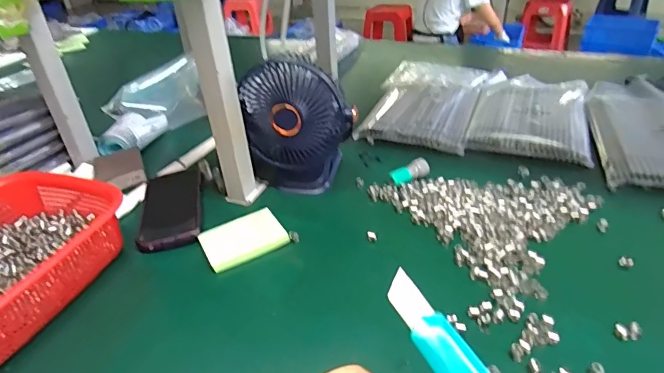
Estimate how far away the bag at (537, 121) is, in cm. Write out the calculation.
Opposite edges: (467, 129), (591, 148)
Actual size parallel to the image plane ≈ 22.2 cm
Apparent size = sqrt((591 - 467)^2 + (148 - 129)^2) = 125 px
Focal length ≈ 430 px
Distance from the camera = focal length * actual size / apparent size = 430 * 22.2 / 125 = 76.4 cm
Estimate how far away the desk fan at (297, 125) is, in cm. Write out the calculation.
Opposite edges: (297, 55), (297, 193)
Actual size parallel to the image plane ≈ 18.7 cm
Apparent size = 193 - 55 = 138 px
Distance from the camera = focal length * actual size / apparent size = 430 * 18.7 / 138 = 58.3 cm
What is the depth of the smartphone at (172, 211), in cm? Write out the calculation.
Opposite edges: (168, 174), (167, 250)
Actual size parallel to the image plane ≈ 10.2 cm
Apparent size = sqrt((168 - 167)^2 + (250 - 174)^2) = 76 px
Distance from the camera = focal length * actual size / apparent size = 430 * 10.2 / 76 = 57.7 cm
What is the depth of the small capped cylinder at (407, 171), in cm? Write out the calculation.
Opposite edges: (392, 181), (428, 163)
Actual size parallel to the image plane ≈ 5.7 cm
Apparent size = sqrt((428 - 392)^2 + (181 - 163)^2) = 40 px
Distance from the camera = focal length * actual size / apparent size = 430 * 5.7 / 40 = 61.3 cm
